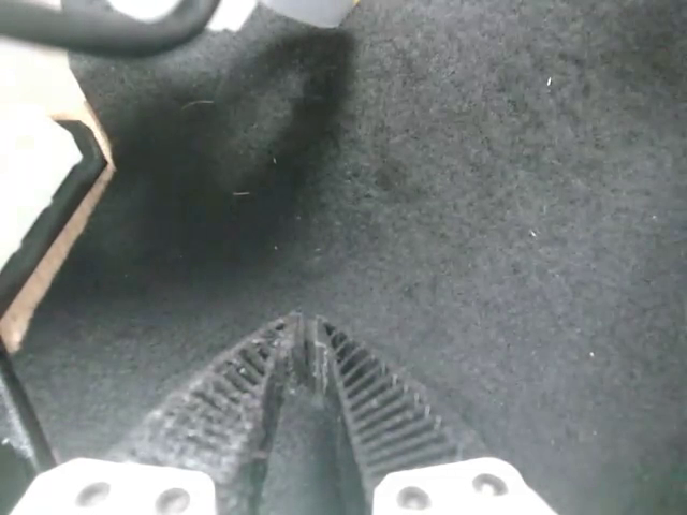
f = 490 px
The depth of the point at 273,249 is 14.2 cm.
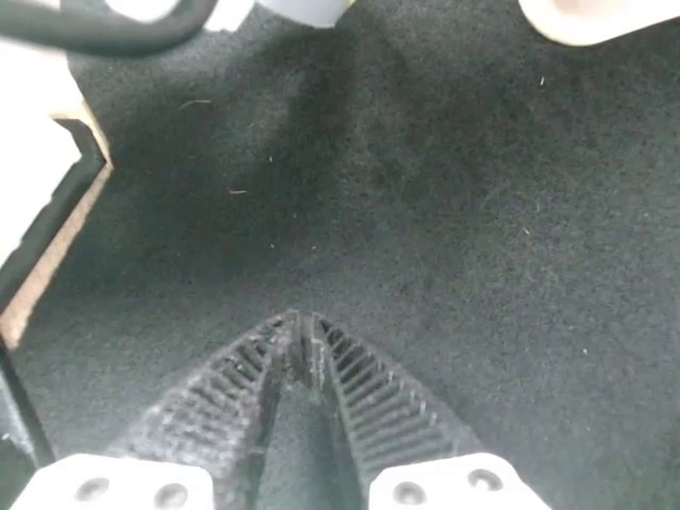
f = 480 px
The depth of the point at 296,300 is 14.0 cm.
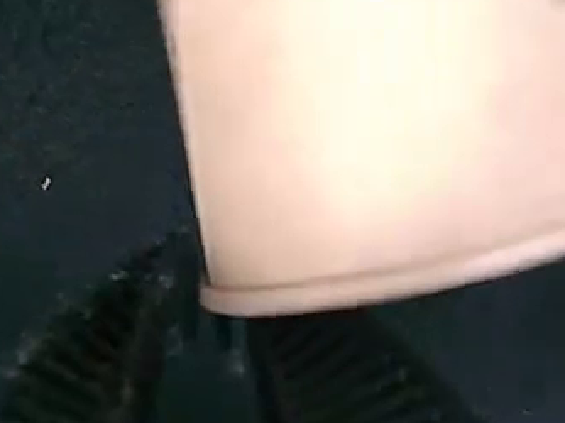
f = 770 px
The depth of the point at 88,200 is 16.8 cm.
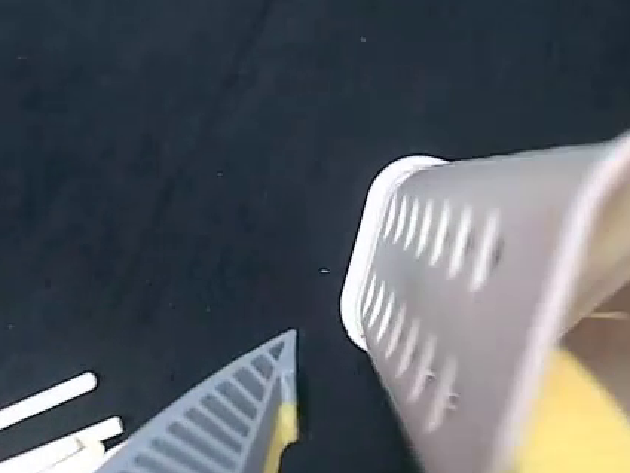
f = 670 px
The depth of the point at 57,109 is 22.1 cm.
